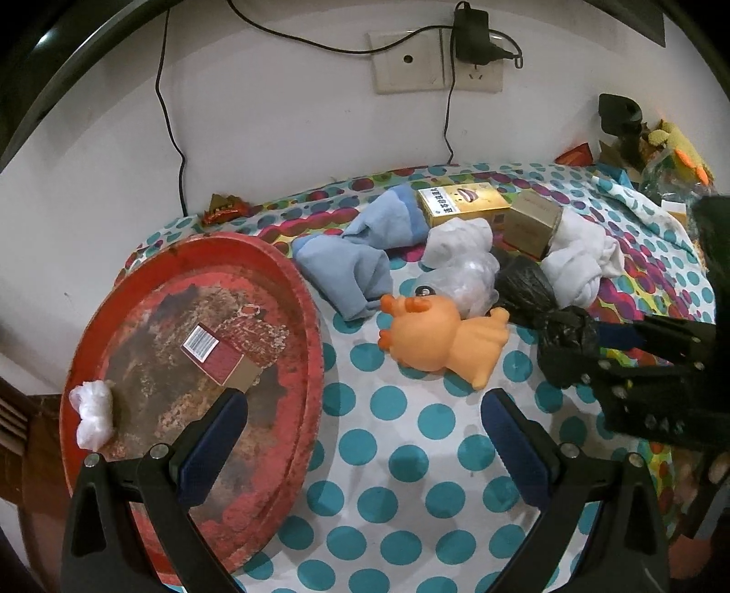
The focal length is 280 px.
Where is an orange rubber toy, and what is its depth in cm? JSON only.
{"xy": [427, 336], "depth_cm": 15.4}
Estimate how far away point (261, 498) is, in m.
0.146
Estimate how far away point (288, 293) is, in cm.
22.0
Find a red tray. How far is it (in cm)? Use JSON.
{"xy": [232, 283], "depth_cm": 25.9}
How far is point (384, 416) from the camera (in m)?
0.173
